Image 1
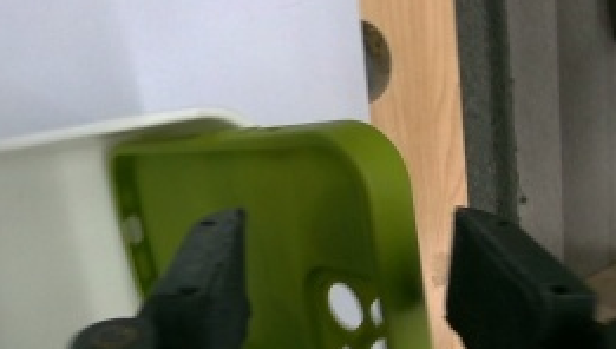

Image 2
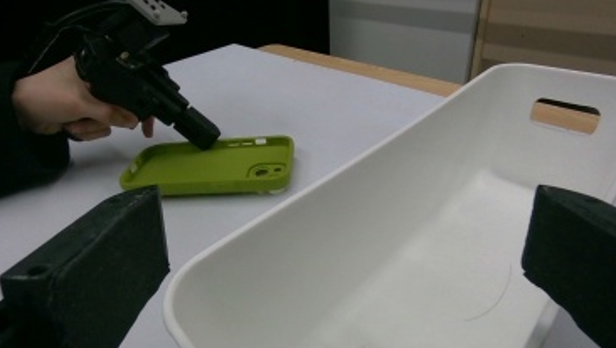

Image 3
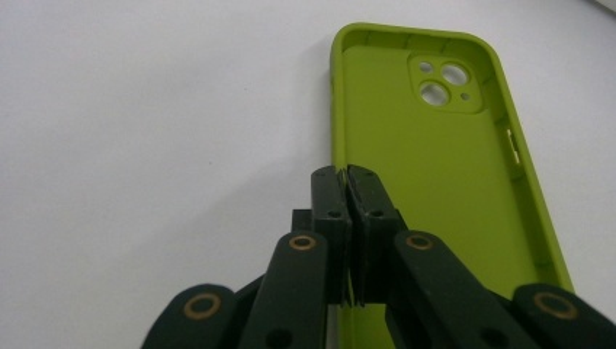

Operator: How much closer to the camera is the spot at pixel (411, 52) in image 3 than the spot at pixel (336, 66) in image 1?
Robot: 13.4cm
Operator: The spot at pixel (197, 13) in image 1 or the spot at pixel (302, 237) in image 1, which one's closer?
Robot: the spot at pixel (302, 237) in image 1
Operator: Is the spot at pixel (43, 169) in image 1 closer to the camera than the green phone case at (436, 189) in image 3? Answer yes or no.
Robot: no
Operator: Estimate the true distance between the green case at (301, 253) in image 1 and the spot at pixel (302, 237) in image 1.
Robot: 0.4cm
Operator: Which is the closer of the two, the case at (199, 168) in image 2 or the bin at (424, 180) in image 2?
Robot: the bin
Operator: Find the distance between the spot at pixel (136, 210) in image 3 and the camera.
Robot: 11.6cm
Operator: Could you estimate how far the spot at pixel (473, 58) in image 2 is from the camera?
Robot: 142.7cm
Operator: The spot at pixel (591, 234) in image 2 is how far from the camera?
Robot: 7.3cm
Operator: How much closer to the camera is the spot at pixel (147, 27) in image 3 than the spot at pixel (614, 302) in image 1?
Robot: 121.2cm
